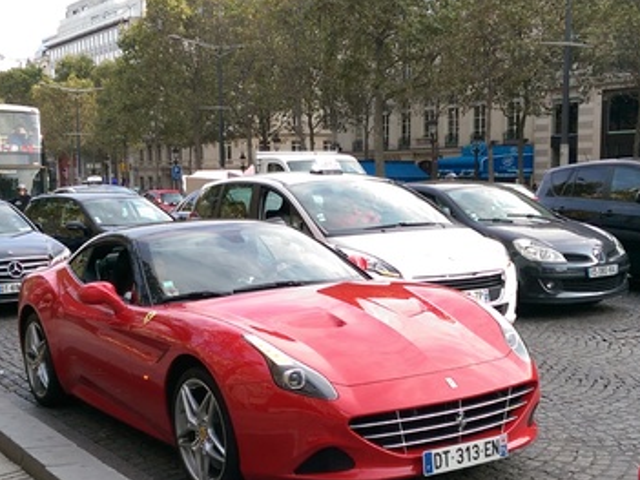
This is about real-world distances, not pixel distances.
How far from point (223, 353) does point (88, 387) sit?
6.33 feet

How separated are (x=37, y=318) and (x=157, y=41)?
2006 inches

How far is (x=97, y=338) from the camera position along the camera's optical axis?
5872mm

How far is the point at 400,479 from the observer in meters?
4.34

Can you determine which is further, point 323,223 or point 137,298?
point 323,223

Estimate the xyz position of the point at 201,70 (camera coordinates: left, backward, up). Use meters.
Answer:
(6.83, -56.14, 9.72)

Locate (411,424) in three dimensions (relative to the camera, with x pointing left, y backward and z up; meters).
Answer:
(-0.41, -4.32, -0.83)

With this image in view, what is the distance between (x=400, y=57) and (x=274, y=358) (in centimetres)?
3215

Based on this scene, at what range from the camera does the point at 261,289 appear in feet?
18.3

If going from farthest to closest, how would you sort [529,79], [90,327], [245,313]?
[529,79], [90,327], [245,313]

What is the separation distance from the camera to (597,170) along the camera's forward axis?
12.7 meters

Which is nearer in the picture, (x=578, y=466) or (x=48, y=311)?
(x=578, y=466)

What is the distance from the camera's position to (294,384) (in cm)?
425

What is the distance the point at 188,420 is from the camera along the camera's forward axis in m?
4.83

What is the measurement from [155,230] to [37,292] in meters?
1.39

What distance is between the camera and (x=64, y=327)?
21.0ft

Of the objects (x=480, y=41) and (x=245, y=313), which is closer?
(x=245, y=313)

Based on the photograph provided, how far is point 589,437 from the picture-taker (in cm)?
556

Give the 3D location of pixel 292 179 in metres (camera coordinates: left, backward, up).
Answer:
(0.29, -10.17, 0.63)

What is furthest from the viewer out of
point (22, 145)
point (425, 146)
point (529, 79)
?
point (425, 146)

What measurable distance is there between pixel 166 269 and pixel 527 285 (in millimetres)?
5229

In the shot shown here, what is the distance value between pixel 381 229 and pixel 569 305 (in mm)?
2808

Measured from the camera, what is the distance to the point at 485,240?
9.40 metres
